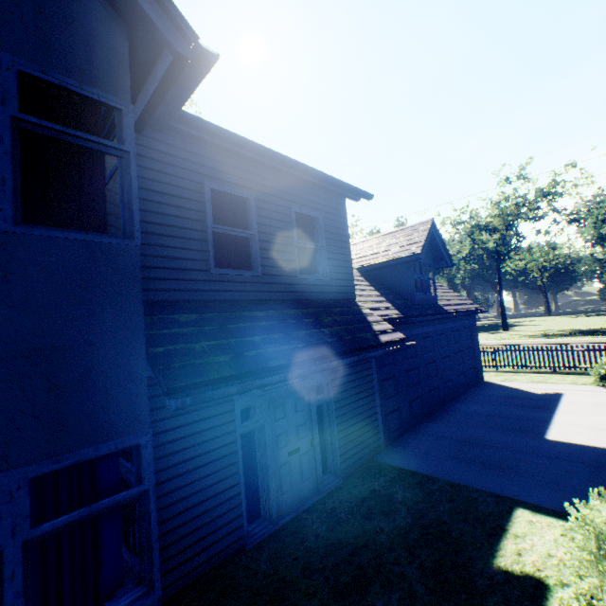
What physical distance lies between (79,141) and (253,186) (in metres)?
3.26

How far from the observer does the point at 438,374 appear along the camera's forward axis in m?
11.2

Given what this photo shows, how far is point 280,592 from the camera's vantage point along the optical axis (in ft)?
13.2

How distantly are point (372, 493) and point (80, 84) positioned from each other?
763cm

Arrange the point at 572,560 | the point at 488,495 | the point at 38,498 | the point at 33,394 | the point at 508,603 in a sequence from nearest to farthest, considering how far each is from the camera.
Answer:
the point at 33,394
the point at 38,498
the point at 508,603
the point at 572,560
the point at 488,495

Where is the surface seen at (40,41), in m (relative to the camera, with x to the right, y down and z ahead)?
(-2.45, -2.44, 2.83)

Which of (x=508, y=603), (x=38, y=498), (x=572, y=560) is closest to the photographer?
(x=38, y=498)

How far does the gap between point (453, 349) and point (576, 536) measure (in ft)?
29.1

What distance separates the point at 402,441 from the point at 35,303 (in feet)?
28.3

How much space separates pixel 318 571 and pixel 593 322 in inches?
2202

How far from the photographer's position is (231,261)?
19.0 ft

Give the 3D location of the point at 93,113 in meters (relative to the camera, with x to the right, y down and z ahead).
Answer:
(-2.35, -2.13, 3.39)

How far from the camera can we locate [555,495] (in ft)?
17.9

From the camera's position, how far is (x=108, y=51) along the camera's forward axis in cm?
324

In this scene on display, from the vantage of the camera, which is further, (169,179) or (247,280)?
(247,280)

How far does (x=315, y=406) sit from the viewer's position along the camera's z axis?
20.9 feet

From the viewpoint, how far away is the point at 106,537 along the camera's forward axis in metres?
3.02

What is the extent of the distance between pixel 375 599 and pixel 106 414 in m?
3.93

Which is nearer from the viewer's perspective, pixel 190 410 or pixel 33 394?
pixel 33 394

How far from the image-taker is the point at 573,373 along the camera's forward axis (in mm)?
14328

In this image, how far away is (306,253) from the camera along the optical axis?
731 cm

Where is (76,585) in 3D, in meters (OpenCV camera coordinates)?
(-2.15, 2.68, 2.88)
